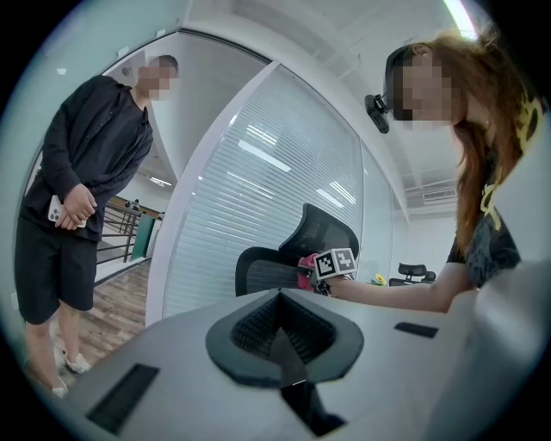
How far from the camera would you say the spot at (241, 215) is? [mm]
468
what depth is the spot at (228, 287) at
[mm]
407
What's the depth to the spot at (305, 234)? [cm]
36.9
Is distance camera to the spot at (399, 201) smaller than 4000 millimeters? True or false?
True
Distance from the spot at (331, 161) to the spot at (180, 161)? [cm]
315.3
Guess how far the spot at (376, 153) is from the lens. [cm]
139.8
